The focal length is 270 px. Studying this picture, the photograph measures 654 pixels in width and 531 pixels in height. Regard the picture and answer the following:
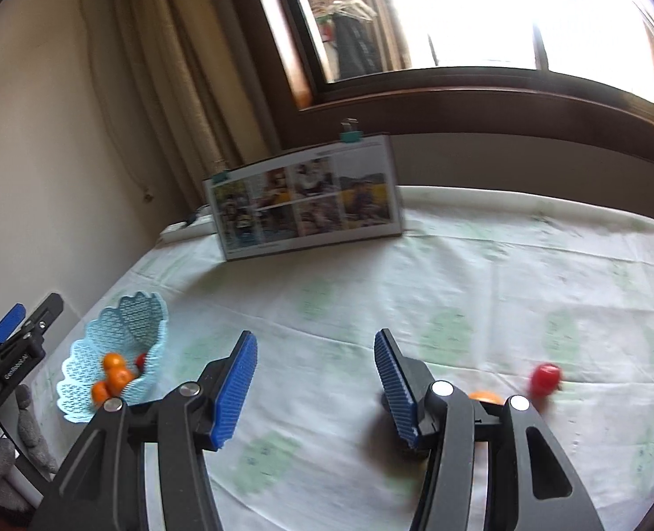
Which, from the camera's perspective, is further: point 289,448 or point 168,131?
point 168,131

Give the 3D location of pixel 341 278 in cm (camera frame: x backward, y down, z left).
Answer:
(-33.7, 1.6, -1.8)

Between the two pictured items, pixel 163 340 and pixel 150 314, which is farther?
pixel 150 314

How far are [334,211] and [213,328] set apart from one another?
0.749 ft

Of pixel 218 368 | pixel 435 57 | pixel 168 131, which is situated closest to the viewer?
pixel 218 368

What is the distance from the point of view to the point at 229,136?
0.761 metres

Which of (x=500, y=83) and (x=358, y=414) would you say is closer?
(x=358, y=414)

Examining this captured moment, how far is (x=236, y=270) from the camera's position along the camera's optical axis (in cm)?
41.7

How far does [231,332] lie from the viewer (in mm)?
307

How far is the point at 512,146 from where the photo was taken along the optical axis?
0.515 metres

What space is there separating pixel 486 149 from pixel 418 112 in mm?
196

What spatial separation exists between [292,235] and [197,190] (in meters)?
0.683

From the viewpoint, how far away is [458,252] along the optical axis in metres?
0.315

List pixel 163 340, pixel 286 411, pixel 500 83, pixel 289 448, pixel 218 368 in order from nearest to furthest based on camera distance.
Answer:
pixel 218 368, pixel 289 448, pixel 286 411, pixel 163 340, pixel 500 83

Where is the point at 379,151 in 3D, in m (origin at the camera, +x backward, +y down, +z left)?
(-0.342, -0.153, -0.072)

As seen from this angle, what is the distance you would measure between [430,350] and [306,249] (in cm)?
24.5

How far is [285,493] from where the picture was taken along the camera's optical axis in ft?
0.492

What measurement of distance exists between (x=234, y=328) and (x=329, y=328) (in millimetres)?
119

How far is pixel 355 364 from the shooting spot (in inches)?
9.25

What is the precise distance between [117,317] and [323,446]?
35.9cm

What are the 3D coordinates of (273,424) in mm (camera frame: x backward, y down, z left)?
(-202, 136, 45)

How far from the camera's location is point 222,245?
0.438 meters

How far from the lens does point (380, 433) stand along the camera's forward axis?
0.582 ft
